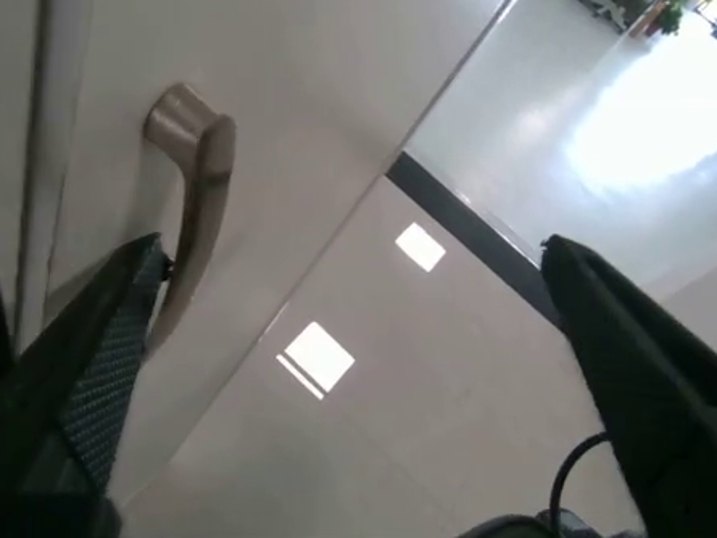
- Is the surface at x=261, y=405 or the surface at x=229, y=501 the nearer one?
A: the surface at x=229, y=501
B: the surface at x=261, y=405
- A: the surface at x=229, y=501
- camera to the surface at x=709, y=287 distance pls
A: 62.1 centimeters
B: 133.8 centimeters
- B: 133.8 centimeters
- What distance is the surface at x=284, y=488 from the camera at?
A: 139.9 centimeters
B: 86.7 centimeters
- B: 86.7 centimeters
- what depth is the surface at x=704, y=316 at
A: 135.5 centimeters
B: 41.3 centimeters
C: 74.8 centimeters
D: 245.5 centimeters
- A: 135.5 centimeters
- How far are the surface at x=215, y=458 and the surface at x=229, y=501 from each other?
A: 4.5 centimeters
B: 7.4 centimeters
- B: 7.4 centimeters
